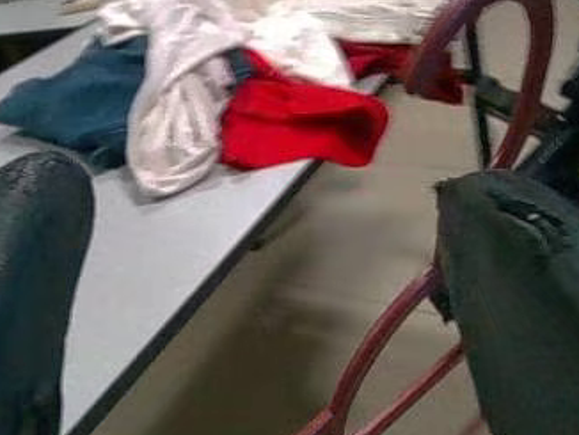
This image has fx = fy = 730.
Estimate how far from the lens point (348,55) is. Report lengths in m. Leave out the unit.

0.802

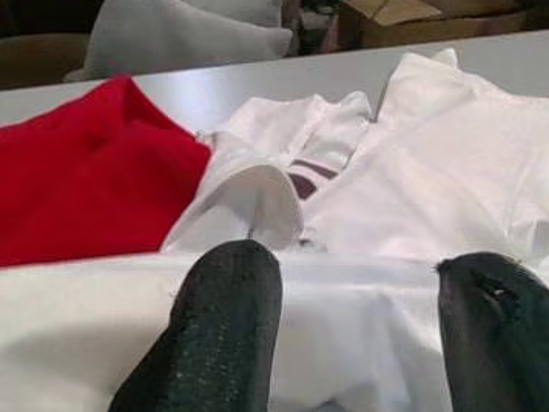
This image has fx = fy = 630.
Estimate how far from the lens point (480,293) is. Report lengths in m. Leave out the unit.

0.081

